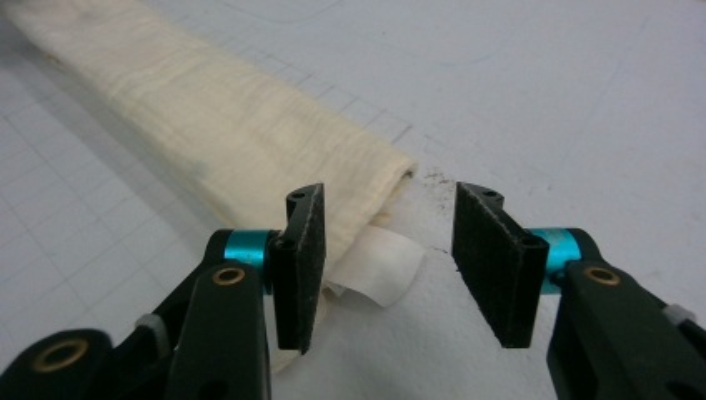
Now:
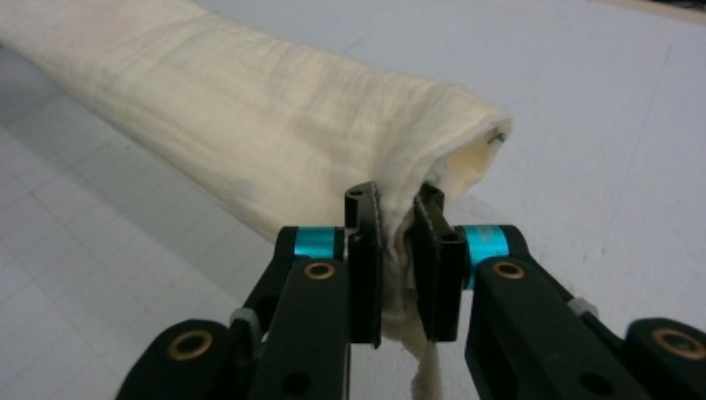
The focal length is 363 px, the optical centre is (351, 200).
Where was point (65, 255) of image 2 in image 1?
[27, 172]
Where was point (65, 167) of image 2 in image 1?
[38, 98]
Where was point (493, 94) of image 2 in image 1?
[464, 49]
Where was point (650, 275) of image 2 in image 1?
[591, 211]
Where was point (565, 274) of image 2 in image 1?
[508, 206]
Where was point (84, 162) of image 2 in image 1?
[57, 95]
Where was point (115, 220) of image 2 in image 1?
[79, 145]
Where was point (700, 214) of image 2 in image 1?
[650, 160]
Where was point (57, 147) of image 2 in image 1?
[33, 81]
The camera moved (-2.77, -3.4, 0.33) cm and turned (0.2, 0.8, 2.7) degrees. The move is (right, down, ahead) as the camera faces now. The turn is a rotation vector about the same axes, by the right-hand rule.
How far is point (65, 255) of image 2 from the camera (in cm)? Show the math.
Match in image 1: (27, 172)
Lens distortion: small
With the camera's turn undone = (27, 172) rotated by (-0.2, -0.8, -2.7) degrees = (17, 189)
Disparity in y = 189 - 255 = -66 px
Pixels from centre = 189 - 200 = -11 px
Depth = (focal length × move down - pixels from centre × move ahead) / disparity = (363 × (-3.4) - (-11) × 0.33) / (-66) = (-1234.2 - (-3.63)) / (-66) = -1230.57 / (-66) = 18.6 cm
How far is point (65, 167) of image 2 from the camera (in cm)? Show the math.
Match in image 1: (38, 98)
Lens distortion: small
With the camera's turn undone = (38, 98) rotated by (-0.2, -0.8, -2.7) degrees = (25, 113)
Disparity in y = 113 - 167 = -54 px
Pixels from centre = 113 - 200 = -87 px
Depth = (focal length × move down - pixels from centre × move ahead) / disparity = (363 × (-3.4) - (-87) × 0.33) / (-54) = (-1234.2 - (-28.71)) / (-54) = -1205.49 / (-54) = 22.3 cm
